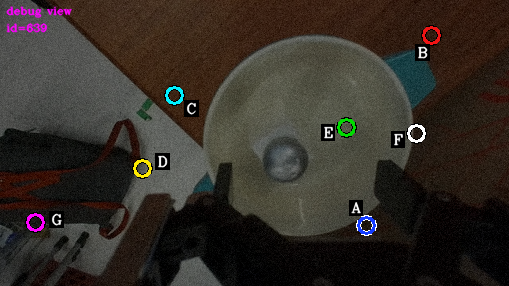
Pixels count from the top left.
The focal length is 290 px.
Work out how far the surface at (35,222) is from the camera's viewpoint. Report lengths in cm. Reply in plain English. Maybe 88.7 cm.
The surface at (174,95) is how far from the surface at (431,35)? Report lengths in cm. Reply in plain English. roughly 19.4 cm
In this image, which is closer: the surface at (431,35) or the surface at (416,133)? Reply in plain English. That would be the surface at (431,35).
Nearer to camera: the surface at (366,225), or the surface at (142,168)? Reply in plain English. I'd say the surface at (366,225).
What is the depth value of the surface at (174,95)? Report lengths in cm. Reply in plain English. 22.2 cm or so.
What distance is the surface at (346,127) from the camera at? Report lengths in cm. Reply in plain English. Close to 22.3 cm.
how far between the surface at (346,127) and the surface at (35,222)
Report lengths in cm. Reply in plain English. 102.3 cm or so.
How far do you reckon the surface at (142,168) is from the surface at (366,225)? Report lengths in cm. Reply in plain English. About 93.3 cm apart.
